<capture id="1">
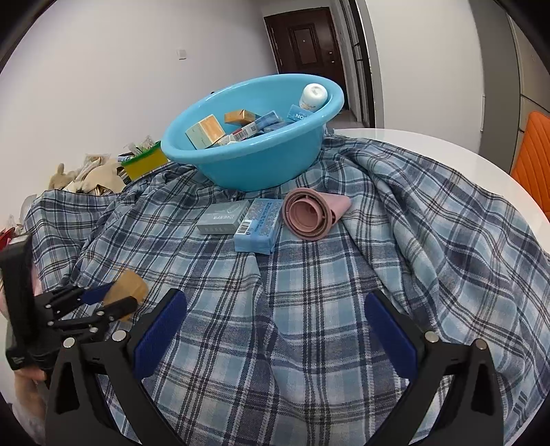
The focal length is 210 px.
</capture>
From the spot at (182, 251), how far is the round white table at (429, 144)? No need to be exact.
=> approximately 54 cm
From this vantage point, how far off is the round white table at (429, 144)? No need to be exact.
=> approximately 36 cm
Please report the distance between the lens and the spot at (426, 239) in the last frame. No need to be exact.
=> approximately 16 cm
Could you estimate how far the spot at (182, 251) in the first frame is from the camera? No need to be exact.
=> approximately 26 cm
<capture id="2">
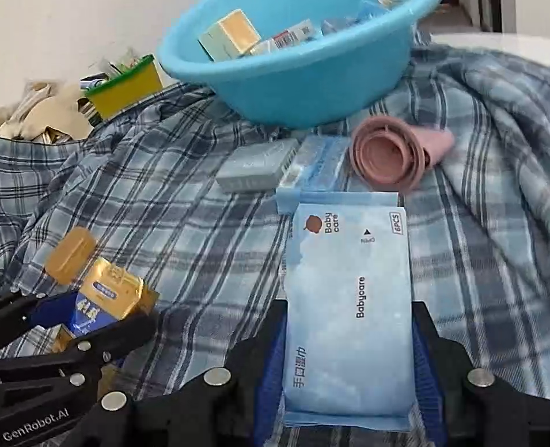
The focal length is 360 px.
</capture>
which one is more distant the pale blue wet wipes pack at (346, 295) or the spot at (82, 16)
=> the spot at (82, 16)
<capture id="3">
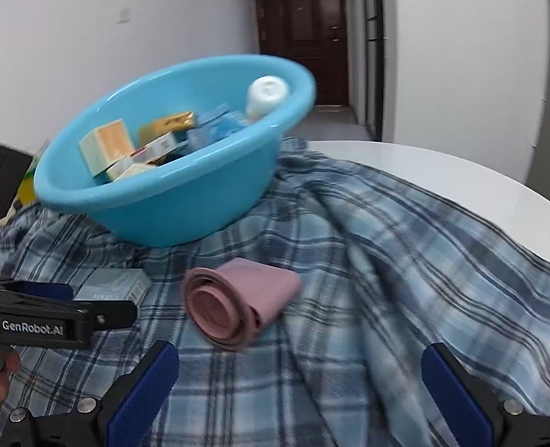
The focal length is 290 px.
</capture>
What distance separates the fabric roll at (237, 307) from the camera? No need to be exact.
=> approximately 16 cm
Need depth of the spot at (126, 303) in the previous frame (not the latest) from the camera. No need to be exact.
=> approximately 19 cm
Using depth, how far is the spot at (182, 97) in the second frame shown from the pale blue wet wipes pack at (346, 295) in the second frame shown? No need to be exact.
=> approximately 48 cm
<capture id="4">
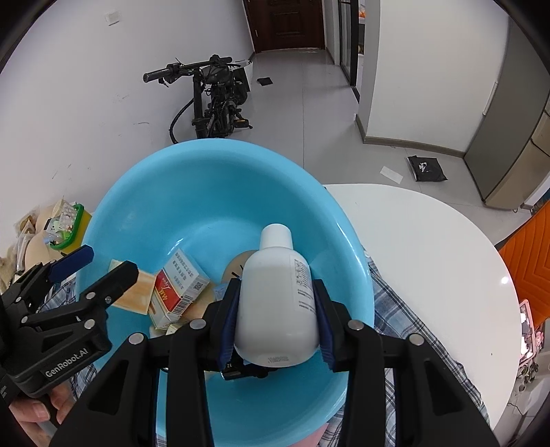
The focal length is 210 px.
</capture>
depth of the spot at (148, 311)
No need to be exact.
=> approximately 21 cm
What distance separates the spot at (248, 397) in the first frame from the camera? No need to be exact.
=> approximately 12 cm
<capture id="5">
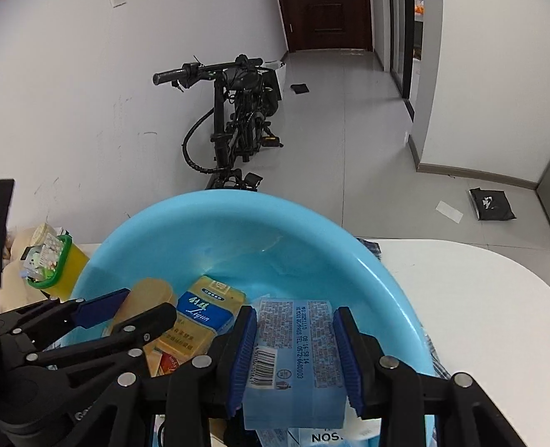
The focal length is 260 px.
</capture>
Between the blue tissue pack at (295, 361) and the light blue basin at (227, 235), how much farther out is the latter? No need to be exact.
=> approximately 11 cm
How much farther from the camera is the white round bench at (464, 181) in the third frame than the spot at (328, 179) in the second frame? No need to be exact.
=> 11 cm
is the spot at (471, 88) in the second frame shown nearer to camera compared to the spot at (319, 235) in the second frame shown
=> no
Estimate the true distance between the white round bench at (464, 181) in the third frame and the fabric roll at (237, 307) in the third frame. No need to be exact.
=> approximately 36 cm
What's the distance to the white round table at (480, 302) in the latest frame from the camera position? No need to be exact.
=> approximately 24 cm
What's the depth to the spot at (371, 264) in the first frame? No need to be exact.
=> approximately 18 cm
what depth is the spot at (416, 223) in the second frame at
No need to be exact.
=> approximately 21 cm
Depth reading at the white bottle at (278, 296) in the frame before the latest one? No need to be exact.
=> approximately 9 cm
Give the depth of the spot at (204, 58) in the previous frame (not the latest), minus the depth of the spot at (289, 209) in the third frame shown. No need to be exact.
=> 104 cm
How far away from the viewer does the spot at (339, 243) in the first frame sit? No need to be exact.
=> approximately 21 cm
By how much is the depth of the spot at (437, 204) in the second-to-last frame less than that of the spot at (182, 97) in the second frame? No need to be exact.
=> 21 cm
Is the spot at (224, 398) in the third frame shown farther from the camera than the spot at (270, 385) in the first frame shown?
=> yes
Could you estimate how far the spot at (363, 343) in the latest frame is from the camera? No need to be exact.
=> approximately 8 cm
